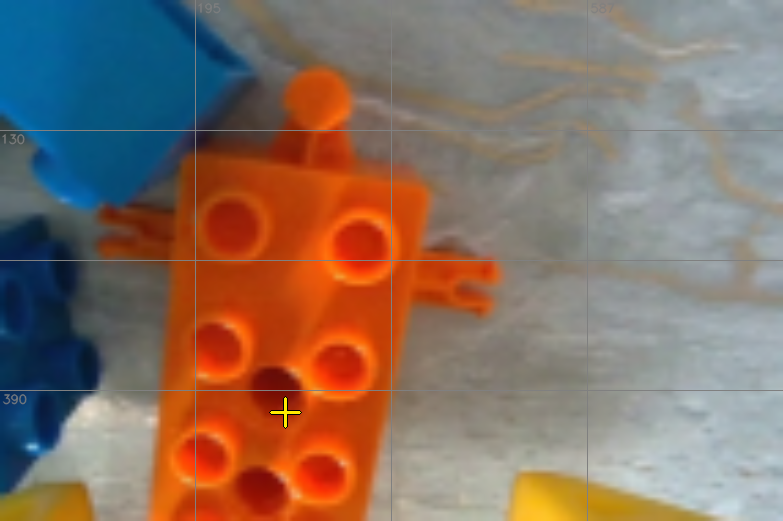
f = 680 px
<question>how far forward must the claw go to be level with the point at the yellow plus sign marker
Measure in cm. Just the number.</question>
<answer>0.6</answer>
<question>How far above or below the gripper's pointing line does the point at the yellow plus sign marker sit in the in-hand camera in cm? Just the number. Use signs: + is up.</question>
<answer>1.2</answer>
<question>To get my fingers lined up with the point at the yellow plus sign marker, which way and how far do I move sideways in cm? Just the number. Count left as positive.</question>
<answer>0.2</answer>
